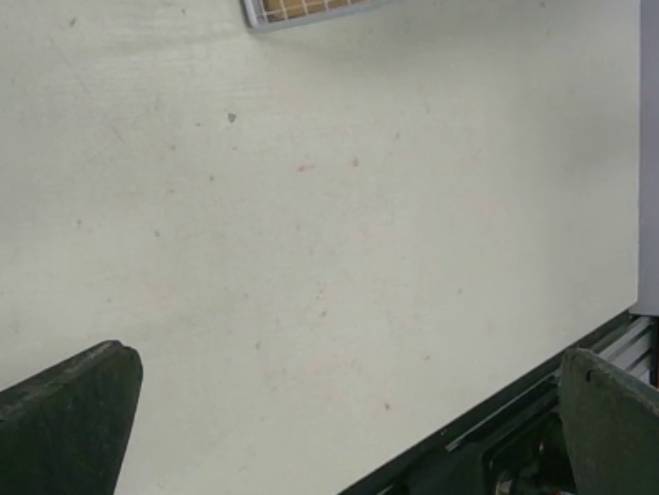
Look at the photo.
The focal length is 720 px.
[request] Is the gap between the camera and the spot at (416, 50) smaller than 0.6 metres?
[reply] yes
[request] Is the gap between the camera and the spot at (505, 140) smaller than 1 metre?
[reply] yes
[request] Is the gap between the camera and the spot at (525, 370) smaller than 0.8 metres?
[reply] yes
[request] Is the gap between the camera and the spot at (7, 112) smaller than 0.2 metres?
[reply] no
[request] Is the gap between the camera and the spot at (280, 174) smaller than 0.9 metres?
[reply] yes
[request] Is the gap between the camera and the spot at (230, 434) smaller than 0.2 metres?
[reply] no
